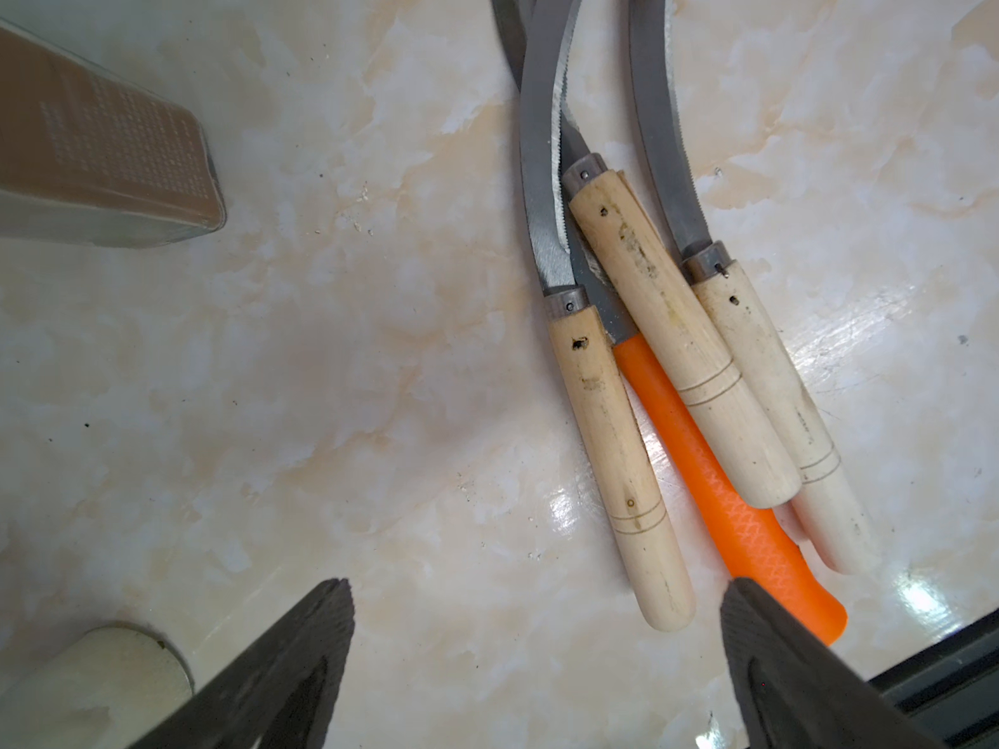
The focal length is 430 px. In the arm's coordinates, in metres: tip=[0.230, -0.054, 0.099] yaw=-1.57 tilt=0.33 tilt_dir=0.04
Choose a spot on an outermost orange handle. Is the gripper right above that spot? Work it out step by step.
Outermost orange handle: pixel (758, 548)
Where the gripper would land: (535, 459)
Gap right in the picture ≈ 0.088 m
Gap up in the picture ≈ -0.028 m
Picture right, in the arm's axes = (cos(yaw), sin(yaw)) = (cos(-1.57), sin(-1.57)) = (0.001, -1.000)
Picture up, in the arm's axes = (-sin(yaw), cos(yaw)) = (1.000, 0.001)
Move = gap right · picture right + gap up · picture up = 0.088 · (0.001, -1.000) + (-0.028) · (1.000, 0.001) = (-0.028, -0.088) m
New position = tip + move = (0.230, -0.054) + (-0.028, -0.088) = (0.202, -0.142) m
Length of the move = √((-0.028)² + (-0.088)²) = 0.092 m
Lined up (within 0.02 m)? 0.092 ≥ 0.02, so no
